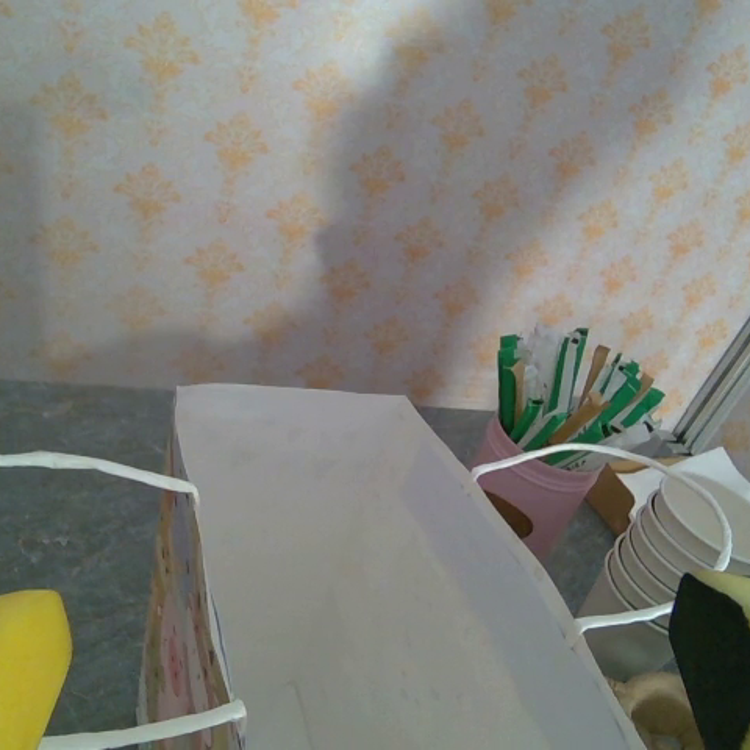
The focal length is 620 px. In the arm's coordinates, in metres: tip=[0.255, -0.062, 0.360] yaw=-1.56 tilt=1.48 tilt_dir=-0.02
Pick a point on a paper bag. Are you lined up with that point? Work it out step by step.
Paper bag: pixel (338, 561)
Going straight down, the gripper lands: below the picture
Error right in the picture: about 0.043 m
Error up in the picture: about 0.195 m
Picture right, in the arm's axes = (cos(yaw), sin(yaw)) = (cos(-1.56), sin(-1.56)) = (0.011, -1.000)
Picture up, in the arm's axes = (-sin(yaw), cos(yaw)) = (1.000, 0.011)
Move = error right * picture right + error up * picture up = 0.043 * (0.011, -1.000) + 0.195 * (1.000, 0.011) = (0.195, -0.041) m
Goal = tip + move = (0.255, -0.062) + (0.195, -0.041) = (0.450, -0.103) m
Distance to move = sqrt(0.195^2 + (-0.041)^2) = 0.199 m
Lined up (within 0.02 m)? 0.199 >= 0.02, so no
